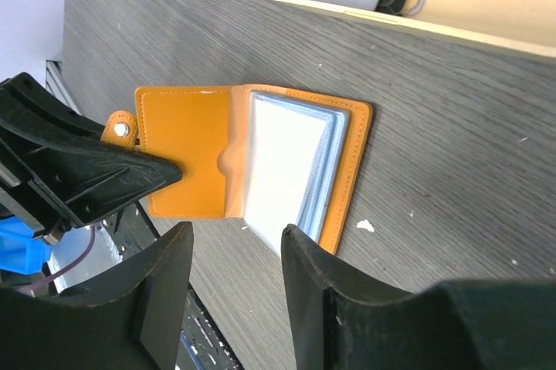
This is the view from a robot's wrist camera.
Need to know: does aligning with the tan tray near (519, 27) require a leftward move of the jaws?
no
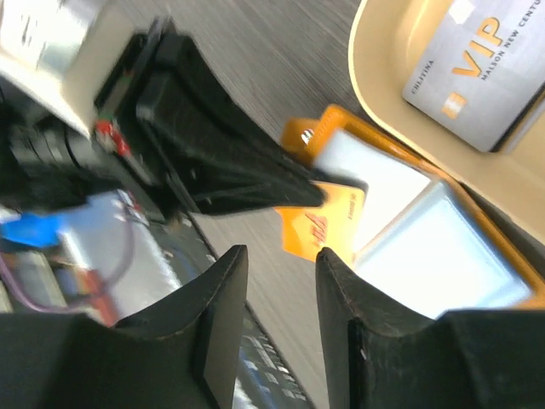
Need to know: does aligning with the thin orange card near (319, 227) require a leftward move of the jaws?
no
